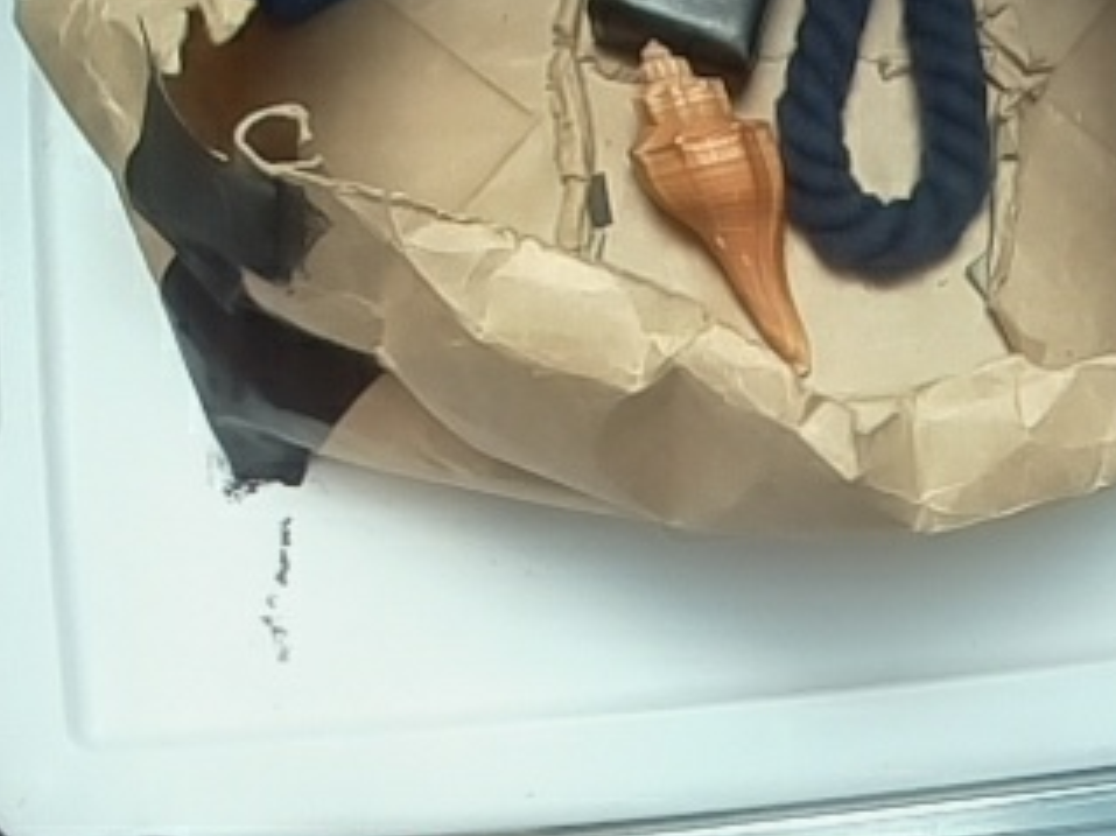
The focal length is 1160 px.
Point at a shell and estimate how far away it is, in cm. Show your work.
Position in the image: (708, 166)
Edges: (693, 234), (778, 166)
Span in pixels = √((778 - 693)² + (234 - 166)²) = 109 px
True span ≈ 2.6 cm
Distance = focal length × true span / span in pixels = 1160 × 2.6 / 109 = 27.7 cm
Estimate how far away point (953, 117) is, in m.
0.286
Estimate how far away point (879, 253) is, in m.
0.290
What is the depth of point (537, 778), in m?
0.284
